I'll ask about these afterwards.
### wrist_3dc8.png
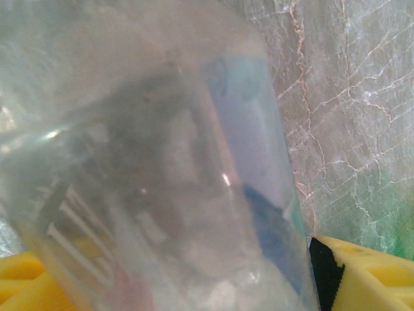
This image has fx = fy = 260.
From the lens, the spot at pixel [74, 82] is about 78 millimetres away.
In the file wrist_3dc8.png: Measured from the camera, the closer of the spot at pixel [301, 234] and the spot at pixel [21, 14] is the spot at pixel [21, 14].
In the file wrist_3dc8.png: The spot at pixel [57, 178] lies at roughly 83 millimetres from the camera.
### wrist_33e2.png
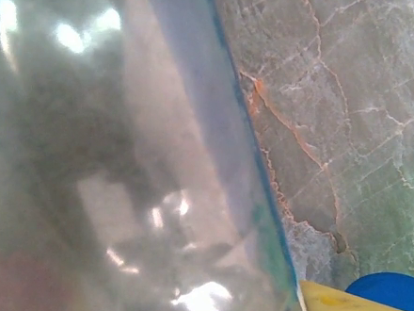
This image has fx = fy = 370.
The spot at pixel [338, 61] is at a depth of 107 millimetres.
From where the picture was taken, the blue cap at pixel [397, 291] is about 118 millimetres away.
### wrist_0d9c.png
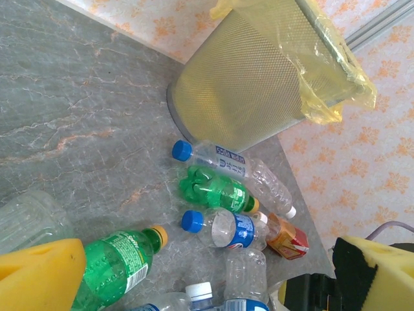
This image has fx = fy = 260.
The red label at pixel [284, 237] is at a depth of 472 millimetres.
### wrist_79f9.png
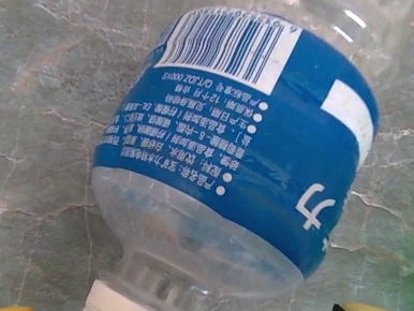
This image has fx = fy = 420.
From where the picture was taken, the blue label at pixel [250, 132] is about 84 millimetres away.
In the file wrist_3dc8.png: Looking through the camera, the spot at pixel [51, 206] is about 85 millimetres away.
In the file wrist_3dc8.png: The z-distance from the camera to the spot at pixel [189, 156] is 97 millimetres.
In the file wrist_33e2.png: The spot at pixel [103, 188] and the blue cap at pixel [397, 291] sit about 96 millimetres from each other.
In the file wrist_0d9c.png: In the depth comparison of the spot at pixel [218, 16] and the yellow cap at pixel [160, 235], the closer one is the yellow cap at pixel [160, 235].
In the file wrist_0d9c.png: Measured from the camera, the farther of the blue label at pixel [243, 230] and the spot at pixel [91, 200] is the blue label at pixel [243, 230].
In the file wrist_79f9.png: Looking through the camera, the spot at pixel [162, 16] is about 151 millimetres away.
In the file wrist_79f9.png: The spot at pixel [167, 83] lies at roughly 92 millimetres from the camera.
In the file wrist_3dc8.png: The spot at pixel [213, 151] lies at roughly 100 millimetres from the camera.
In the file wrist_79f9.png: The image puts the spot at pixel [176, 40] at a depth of 99 millimetres.
